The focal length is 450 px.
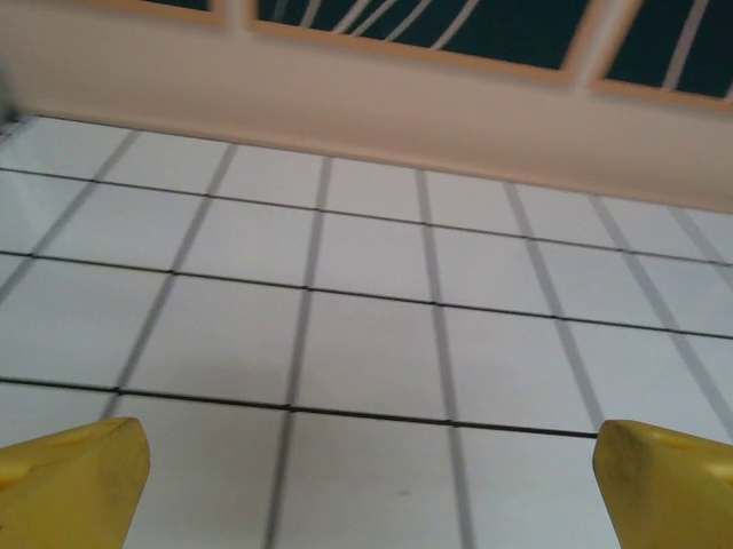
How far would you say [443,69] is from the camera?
458 mm

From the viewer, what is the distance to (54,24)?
440mm

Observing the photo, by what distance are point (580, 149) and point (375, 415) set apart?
399mm

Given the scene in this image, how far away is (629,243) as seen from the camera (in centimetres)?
45.1

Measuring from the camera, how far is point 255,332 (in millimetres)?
306

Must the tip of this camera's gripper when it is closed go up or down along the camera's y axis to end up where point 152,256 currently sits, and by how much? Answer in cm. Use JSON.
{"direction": "up", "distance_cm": 5.0}

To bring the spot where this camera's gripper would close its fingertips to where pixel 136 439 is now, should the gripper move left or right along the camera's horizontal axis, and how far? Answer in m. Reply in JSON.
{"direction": "left", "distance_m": 0.047}

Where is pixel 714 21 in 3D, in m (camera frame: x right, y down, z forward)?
(0.328, -0.240, 0.422)

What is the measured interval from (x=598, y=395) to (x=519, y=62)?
0.328 m

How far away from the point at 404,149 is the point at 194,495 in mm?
403

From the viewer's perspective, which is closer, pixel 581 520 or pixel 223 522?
pixel 223 522

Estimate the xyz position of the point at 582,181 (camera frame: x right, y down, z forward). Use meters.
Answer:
(0.253, -0.111, 0.523)

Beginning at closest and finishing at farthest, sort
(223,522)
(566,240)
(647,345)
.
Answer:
(223,522), (647,345), (566,240)

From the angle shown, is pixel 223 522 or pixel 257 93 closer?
pixel 223 522

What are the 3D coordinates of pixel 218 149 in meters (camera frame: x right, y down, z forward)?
(-0.150, -0.132, 0.465)

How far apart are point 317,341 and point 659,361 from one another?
0.258 m

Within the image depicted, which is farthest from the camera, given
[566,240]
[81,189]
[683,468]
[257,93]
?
[257,93]

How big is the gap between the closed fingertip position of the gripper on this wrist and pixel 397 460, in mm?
178

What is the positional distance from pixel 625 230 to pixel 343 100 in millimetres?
327

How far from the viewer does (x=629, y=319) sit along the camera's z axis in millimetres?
370

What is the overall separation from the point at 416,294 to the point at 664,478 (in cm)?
28.1

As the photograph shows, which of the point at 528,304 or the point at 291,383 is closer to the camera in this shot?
the point at 291,383

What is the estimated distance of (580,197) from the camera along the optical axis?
0.502 meters

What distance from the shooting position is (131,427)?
0.292ft

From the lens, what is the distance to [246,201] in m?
0.408

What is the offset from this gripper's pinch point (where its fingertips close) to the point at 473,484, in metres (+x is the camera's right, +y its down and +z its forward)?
(0.060, 0.082, 0.158)

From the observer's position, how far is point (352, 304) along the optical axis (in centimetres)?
33.7
